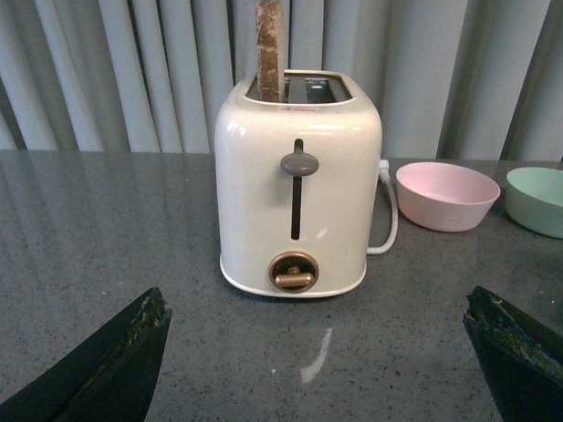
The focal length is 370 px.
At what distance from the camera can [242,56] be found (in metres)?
0.552

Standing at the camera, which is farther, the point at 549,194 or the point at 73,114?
the point at 73,114

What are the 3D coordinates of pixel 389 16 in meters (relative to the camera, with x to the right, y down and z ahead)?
(0.164, -0.295, 0.555)

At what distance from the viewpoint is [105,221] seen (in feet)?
1.430

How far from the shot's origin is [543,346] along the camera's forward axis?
74mm

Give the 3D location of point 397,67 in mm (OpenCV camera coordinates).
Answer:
(182, -225, 575)

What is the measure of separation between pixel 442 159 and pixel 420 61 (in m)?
0.177

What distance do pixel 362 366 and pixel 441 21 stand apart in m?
0.492

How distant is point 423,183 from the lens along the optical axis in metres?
0.491

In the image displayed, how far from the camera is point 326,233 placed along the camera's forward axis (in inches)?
10.71

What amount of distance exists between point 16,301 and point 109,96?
41.1 cm

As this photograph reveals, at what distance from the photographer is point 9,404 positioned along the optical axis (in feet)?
0.197

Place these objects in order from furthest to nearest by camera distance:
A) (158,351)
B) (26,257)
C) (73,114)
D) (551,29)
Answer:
1. (73,114)
2. (551,29)
3. (26,257)
4. (158,351)

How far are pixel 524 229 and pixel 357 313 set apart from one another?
268 millimetres

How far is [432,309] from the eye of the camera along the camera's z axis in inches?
12.27

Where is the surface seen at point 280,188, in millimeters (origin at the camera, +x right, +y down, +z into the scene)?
(-1, -16, 252)

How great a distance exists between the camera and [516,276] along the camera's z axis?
13.94 inches

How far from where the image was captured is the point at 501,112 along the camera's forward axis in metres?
0.588

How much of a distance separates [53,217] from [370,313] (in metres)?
0.389

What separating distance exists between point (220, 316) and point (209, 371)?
53 millimetres

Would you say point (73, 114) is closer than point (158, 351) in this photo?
No

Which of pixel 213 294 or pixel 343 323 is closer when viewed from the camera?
pixel 343 323

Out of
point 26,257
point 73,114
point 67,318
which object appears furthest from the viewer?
point 73,114
